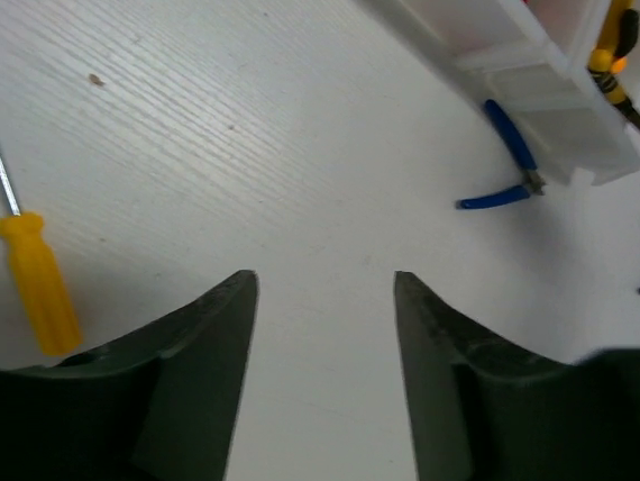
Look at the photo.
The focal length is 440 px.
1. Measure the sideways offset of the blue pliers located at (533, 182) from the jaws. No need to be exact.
18 cm right
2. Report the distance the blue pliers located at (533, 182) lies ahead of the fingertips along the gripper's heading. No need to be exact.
21 cm
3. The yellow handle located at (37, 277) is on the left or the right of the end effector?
left
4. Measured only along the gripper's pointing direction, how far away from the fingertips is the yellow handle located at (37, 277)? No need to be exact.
3 cm
